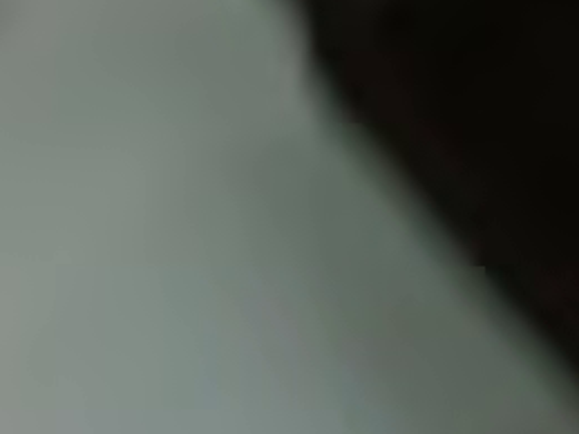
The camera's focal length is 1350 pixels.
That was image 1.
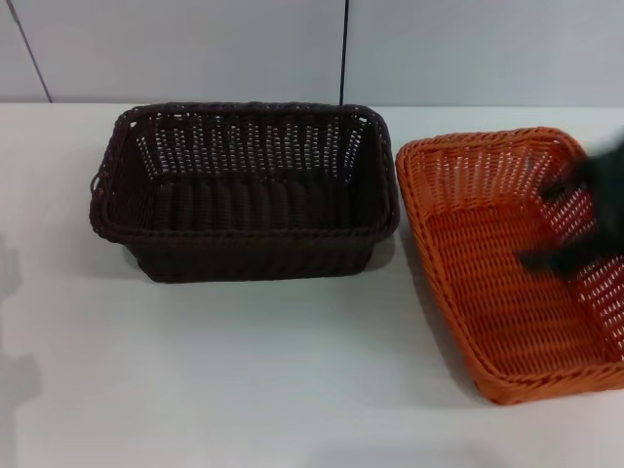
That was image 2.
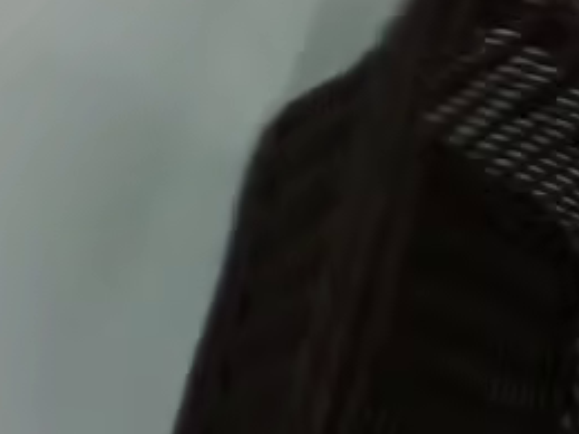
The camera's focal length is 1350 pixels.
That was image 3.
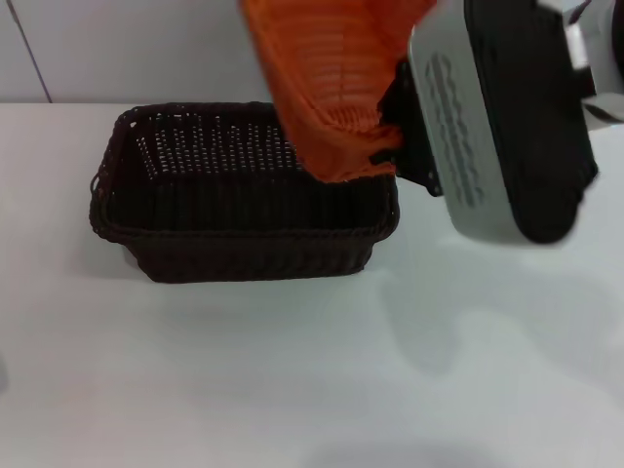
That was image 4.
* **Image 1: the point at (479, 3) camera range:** 24.2 inches
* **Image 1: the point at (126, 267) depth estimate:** 20.3 inches
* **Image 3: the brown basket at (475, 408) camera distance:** 20.4 inches
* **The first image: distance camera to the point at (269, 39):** 23.4 inches
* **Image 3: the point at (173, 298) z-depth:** 16.9 inches
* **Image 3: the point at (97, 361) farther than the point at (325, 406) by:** 2.8 inches
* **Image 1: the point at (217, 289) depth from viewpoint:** 20.0 inches
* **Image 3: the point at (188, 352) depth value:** 16.9 inches
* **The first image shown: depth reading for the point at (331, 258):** 20.2 inches
